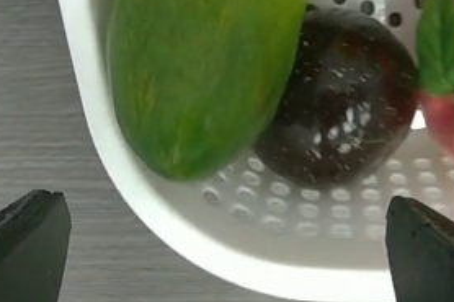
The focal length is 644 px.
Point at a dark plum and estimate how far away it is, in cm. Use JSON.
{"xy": [347, 102], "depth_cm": 21.1}
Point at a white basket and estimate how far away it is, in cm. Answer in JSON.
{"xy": [255, 265], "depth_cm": 20.0}
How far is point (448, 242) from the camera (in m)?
0.11
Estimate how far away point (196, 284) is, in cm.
30.4
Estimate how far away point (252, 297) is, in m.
0.30
